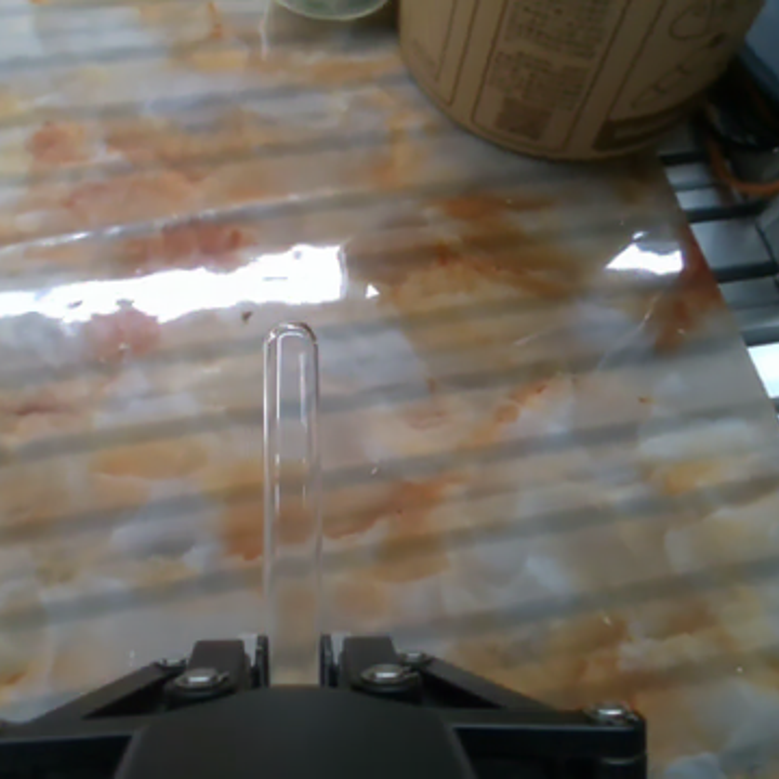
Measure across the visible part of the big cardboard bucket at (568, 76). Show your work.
Physical span: about 16.3 cm
Edge pixels: (416, 78), (715, 78)
Span in the image = 715 - 416 = 299 px
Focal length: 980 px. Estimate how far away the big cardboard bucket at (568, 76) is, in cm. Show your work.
Depth = focal length * physical span / span in the image = 980 * 16.3 / 299 = 53.4 cm
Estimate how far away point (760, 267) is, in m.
0.551
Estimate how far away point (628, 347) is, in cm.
52.3
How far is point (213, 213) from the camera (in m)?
0.542
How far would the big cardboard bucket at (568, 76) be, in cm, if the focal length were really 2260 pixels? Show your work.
Depth = focal length * physical span / span in the image = 2260 * 16.3 / 299 = 123.2 cm
